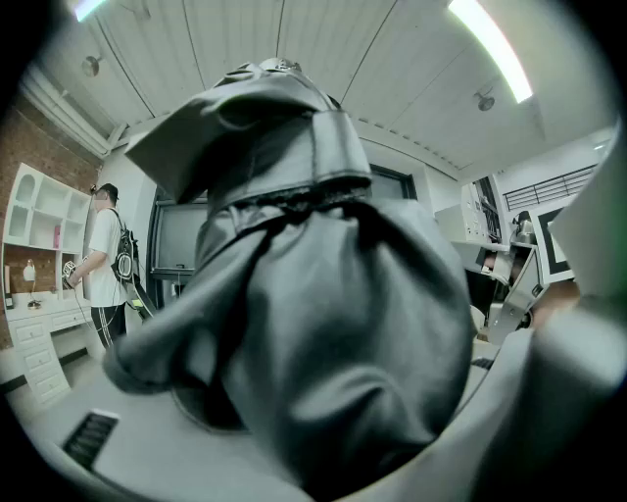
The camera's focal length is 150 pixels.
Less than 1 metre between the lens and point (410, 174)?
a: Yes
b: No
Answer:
b
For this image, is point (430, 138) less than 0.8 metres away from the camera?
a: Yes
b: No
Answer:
b
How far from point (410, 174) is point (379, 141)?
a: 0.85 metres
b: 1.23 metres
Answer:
a
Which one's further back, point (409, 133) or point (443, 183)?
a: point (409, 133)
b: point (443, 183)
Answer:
b
